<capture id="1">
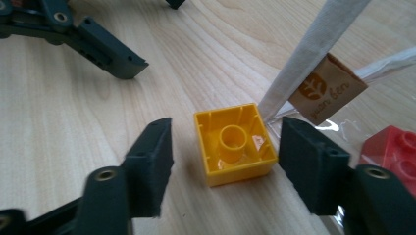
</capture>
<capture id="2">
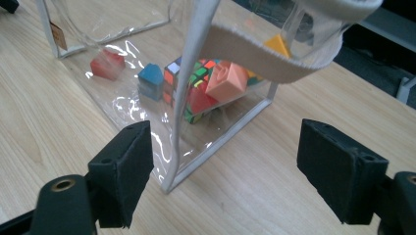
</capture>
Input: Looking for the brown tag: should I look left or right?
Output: left
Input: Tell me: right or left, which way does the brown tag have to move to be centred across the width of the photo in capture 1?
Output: left
